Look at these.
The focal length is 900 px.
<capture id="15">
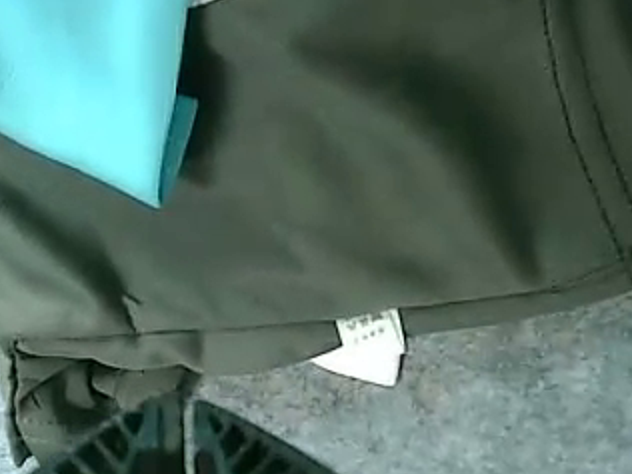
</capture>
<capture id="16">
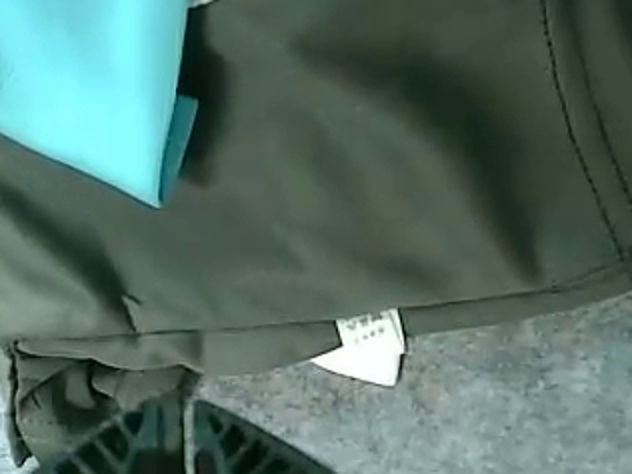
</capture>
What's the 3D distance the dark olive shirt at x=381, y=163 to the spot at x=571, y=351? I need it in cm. 7.2
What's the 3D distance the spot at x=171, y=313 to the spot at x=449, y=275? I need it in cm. 7.5
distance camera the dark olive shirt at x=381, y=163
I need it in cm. 19.7
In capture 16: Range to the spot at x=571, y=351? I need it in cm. 22.7
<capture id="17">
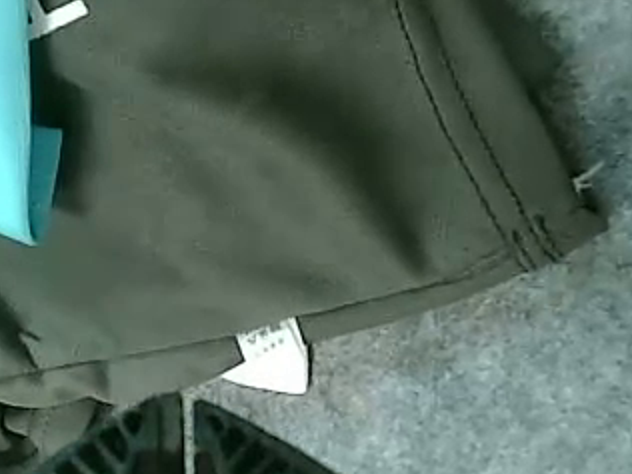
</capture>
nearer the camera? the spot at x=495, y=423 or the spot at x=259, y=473 spot at x=259, y=473
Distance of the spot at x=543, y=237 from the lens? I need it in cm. 20.2
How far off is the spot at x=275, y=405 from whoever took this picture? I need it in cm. 24.1
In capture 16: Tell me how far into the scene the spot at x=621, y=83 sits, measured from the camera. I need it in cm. 20.3
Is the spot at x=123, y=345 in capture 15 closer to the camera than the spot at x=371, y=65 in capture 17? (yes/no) No.
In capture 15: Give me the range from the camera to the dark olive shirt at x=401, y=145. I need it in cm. 19.4
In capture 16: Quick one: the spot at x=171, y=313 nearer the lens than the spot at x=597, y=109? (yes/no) No.
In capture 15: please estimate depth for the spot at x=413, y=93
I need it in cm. 19.2
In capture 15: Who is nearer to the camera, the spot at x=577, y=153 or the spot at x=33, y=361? spot at x=577, y=153
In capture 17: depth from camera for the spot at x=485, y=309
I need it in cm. 22.3
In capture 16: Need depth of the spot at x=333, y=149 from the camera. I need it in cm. 19.7
